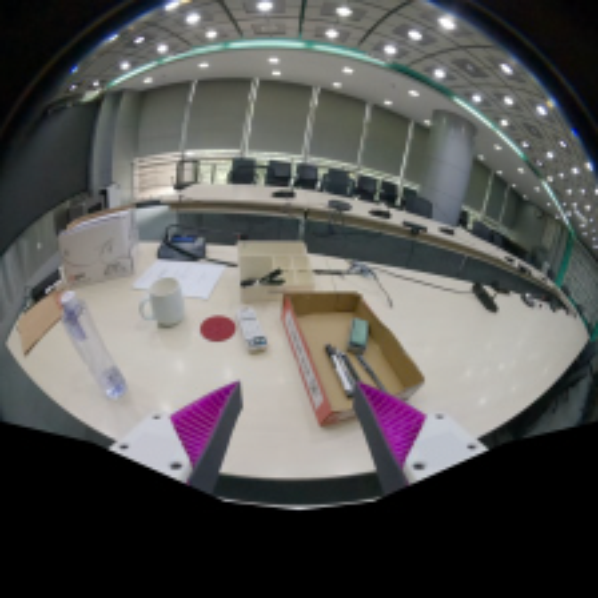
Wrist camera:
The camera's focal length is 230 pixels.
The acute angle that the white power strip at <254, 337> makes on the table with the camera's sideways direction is 65°.
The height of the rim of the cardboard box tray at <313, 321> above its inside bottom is 6cm.
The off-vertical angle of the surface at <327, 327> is 90°.
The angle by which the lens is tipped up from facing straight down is 55°.
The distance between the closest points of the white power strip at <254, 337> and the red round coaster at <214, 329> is 1cm.
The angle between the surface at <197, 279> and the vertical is 89°.
